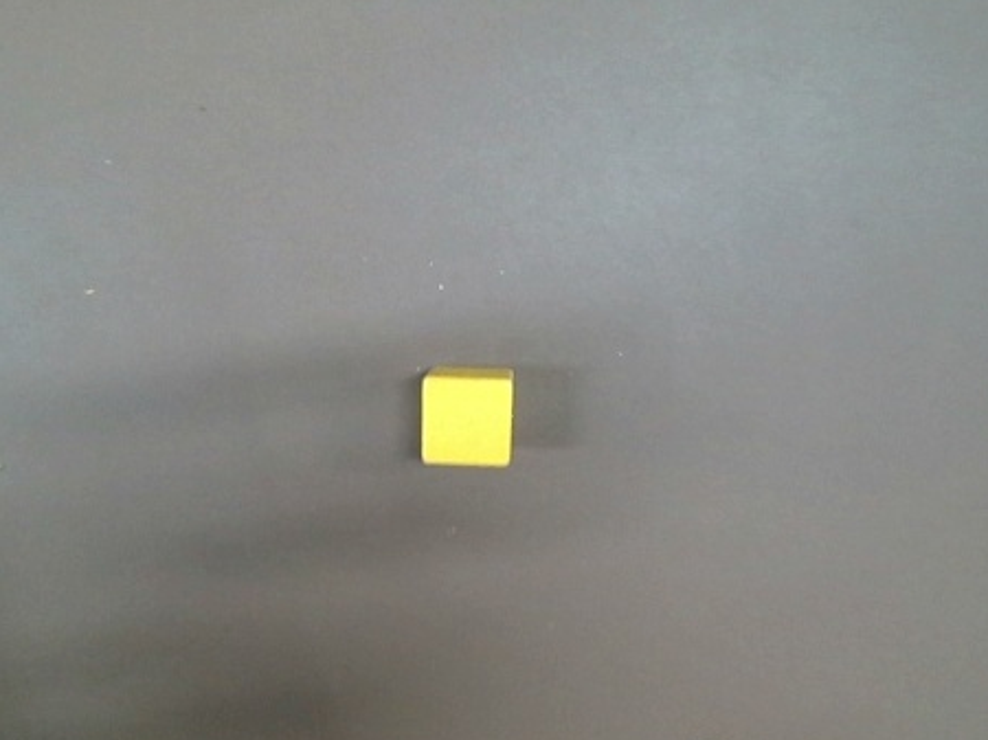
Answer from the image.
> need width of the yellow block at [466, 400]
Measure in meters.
0.049
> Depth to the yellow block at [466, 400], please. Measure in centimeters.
47.7
